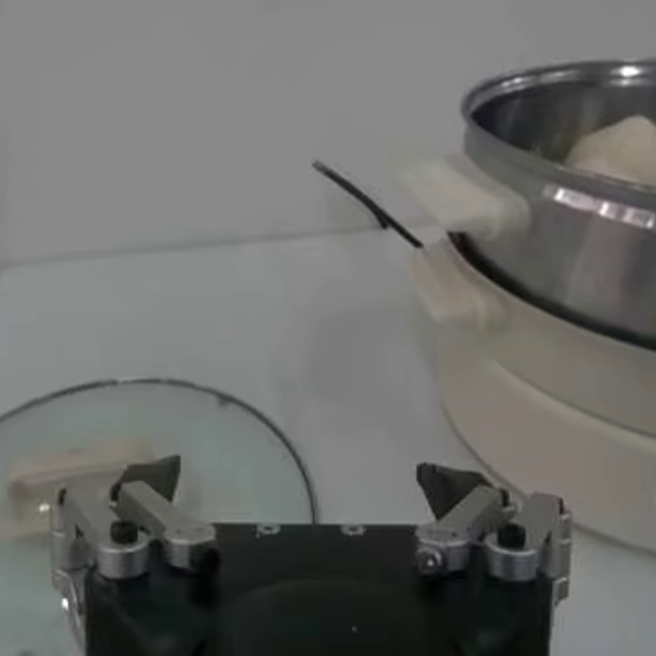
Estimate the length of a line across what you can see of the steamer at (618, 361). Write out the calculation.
Real size ≈ 33.3 cm
Edge pixels: (618, 61), (618, 540)
Size in the image = 540 - 61 = 479 px
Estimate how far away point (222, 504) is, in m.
0.396
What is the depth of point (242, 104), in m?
0.625
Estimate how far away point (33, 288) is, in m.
0.642
